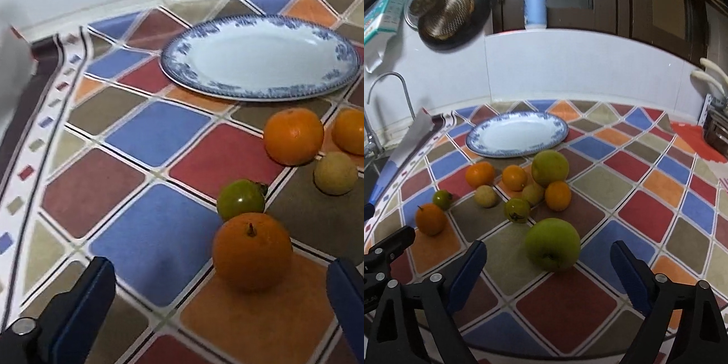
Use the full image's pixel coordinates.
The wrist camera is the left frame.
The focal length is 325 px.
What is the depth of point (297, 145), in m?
0.205
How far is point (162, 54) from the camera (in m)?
0.338
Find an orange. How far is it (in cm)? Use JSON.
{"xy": [253, 251], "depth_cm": 14.5}
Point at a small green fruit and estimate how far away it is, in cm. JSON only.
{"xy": [239, 198], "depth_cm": 17.8}
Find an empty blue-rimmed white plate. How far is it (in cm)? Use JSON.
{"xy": [259, 60], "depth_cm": 33.7}
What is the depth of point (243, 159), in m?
0.232
